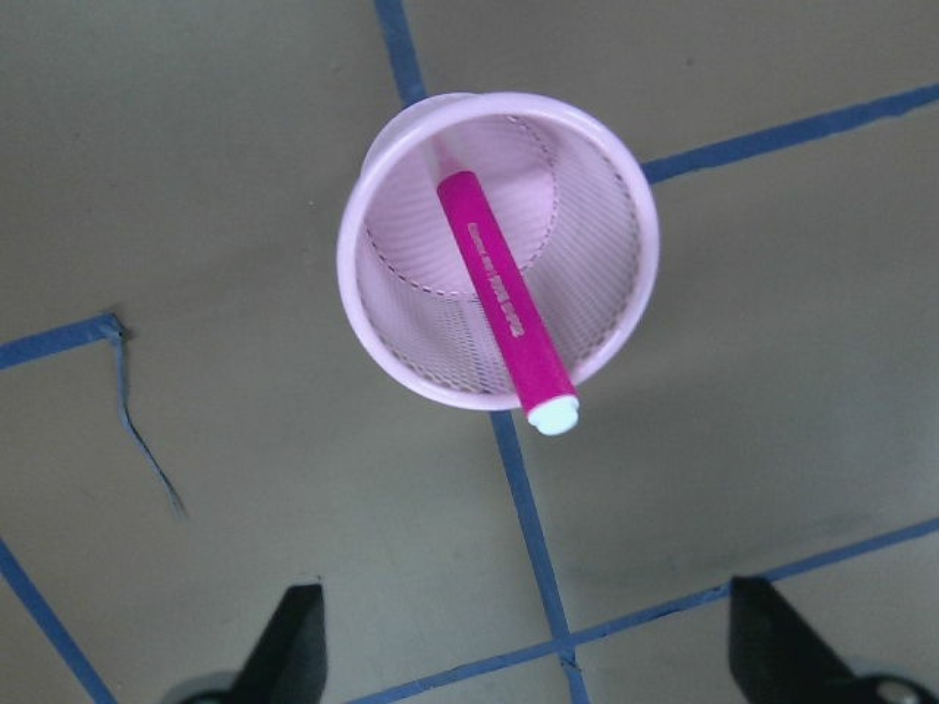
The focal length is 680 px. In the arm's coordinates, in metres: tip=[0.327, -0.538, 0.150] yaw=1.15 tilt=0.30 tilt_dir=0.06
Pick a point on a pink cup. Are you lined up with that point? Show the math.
Pink cup: pixel (624, 292)
Where the gripper would land: (449, 362)
Gap right in the picture ≈ 0.044 m
Gap up in the picture ≈ 0.057 m
Picture right, in the arm's axes = (cos(yaw), sin(yaw)) = (cos(1.15), sin(1.15)) = (0.408, 0.913)
Picture up, in the arm's axes = (-sin(yaw), cos(yaw)) = (-0.913, 0.408)
Move = gap right · picture right + gap up · picture up = 0.044 · (0.408, 0.913) + 0.057 · (-0.913, 0.408) = (-0.034, 0.063) m
New position = tip + move = (0.327, -0.538) + (-0.034, 0.063) = (0.293, -0.475) m
Length of the move = √((-0.034)² + 0.063²) = 0.072 m
Lined up (within 0.02 m)? 0.072 ≥ 0.02, so no
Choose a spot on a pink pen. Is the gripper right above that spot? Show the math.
Pink pen: pixel (499, 301)
Where the gripper would land: (449, 362)
Gap right in the picture ≈ 0.008 m
Gap up in the picture ≈ 0.054 m
Picture right, in the arm's axes = (cos(yaw), sin(yaw)) = (cos(1.15), sin(1.15)) = (0.408, 0.913)
Picture up, in the arm's axes = (-sin(yaw), cos(yaw)) = (-0.913, 0.408)
Move = gap right · picture right + gap up · picture up = 0.008 · (0.408, 0.913) + 0.054 · (-0.913, 0.408) = (-0.046, 0.029) m
New position = tip + move = (0.327, -0.538) + (-0.046, 0.029) = (0.281, -0.509) m
Length of the move = √((-0.046)² + 0.029²) = 0.054 m
Lined up (within 0.02 m)? 0.054 ≥ 0.02, so no
